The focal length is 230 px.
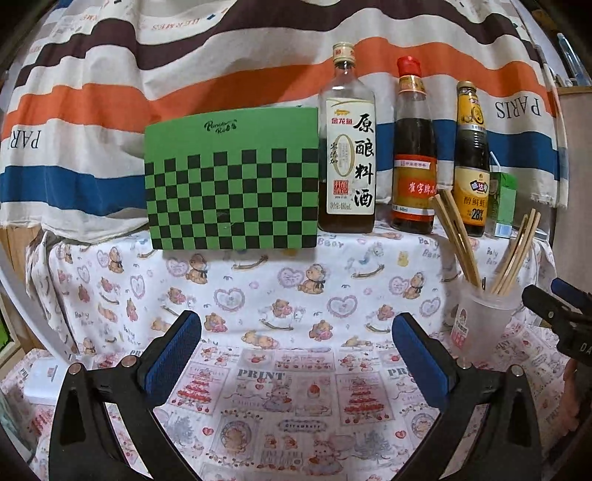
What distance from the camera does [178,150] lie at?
0.179m

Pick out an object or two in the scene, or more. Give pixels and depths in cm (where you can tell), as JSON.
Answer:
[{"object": "cup", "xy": [481, 318], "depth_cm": 19.2}, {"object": "striped cloth", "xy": [185, 56]}, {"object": "green checked box", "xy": [233, 185], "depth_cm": 19.3}]

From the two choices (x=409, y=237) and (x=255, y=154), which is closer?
(x=255, y=154)

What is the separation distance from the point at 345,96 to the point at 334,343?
1.005 feet

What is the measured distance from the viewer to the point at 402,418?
0.507ft

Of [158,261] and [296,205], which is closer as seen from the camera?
[296,205]

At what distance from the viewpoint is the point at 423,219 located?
0.850 ft

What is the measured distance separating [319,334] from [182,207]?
215 mm

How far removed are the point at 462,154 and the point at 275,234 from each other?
29.0cm

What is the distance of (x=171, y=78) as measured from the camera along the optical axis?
0.675 feet

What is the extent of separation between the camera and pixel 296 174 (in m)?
0.192

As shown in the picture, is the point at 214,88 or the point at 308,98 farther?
the point at 308,98

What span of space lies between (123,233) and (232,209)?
0.657ft

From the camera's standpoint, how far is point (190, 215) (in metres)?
0.200

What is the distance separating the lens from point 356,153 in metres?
0.236

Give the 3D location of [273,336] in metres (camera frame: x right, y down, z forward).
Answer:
(-0.027, 0.112, 0.269)

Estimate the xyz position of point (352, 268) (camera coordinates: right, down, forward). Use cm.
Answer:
(6.3, 2.4, 24.6)

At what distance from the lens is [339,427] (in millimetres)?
156
